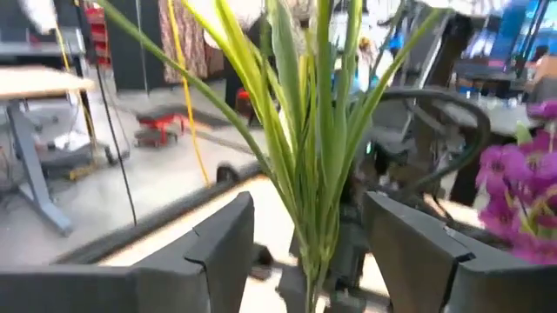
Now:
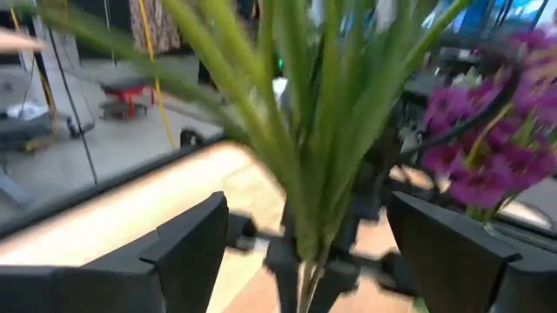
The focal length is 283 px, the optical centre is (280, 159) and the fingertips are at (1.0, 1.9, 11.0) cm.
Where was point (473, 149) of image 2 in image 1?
[533, 210]
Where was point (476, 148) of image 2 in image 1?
[536, 209]
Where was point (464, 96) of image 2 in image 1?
[521, 160]
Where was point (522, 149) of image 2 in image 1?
out of view
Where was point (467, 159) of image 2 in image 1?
[527, 219]
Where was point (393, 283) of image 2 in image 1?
out of view
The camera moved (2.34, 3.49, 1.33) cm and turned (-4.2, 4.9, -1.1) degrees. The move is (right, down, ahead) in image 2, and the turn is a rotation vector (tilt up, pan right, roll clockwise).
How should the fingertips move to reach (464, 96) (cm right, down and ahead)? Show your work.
Match in image 1: (521, 160)
Lens distortion: small
With the camera's turn undone = (521, 160) rotated by (4.2, -4.9, 1.1) degrees = (482, 144)
Shift in y = 144 − 96 = 48 px
Pixels from centre = 144 − 159 = -15 px
Depth = (focal length × move down − pixels from centre × move ahead) / shift = (283 × 3.49 − (-15) × 1.33) / 48 = (987.67 − (-19.95)) / 48 = 1007.62 / 48 = 21.0 cm
Right of the camera = (x − centre x) × depth / focal length = (464 − 280) × 21.0 / 283 = 13.7 cm
Down from the camera = (y − centre y) × depth / focal length = (96 − 159) × 21.0 / 283 = -4.7 cm
Offset = (right, down, depth) − fingertips = (13.7, -4.7, 21.0) − (1.0, 1.9, 11.0) = (12.7, -6.6, 10.0) cm
Between the fingers? no
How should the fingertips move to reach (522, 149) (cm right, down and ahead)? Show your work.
Match in image 1: out of view, so can't triangulate
Depth ≈ 19.9 cm
Right of the camera ≈ 17.3 cm
Down from the camera ≈ -0.6 cm
Offset = (right, down, depth) − fingertips = (17.3, -0.6, 19.9) − (1.0, 1.9, 11.0) = (16.3, -2.5, 8.9) cm
Between the fingers? no
